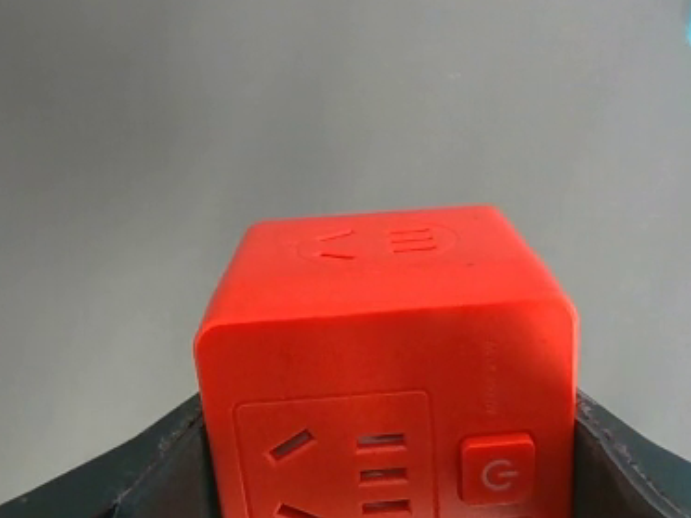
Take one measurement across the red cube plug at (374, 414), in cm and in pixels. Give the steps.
Real span ≈ 5.7 cm
Endpoints: (206, 426), (574, 400)
Span in the image = √((574 − 206)² + (426 − 400)²) = 369 px
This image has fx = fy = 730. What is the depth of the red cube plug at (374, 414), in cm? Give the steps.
Depth = focal length × real span / span in the image = 730 × 5.7 / 369 = 11.3 cm
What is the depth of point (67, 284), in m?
0.229
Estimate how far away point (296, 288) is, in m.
0.117
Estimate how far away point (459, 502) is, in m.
0.118
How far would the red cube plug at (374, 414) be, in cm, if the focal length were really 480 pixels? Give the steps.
Depth = focal length × real span / span in the image = 480 × 5.7 / 369 = 7.4 cm
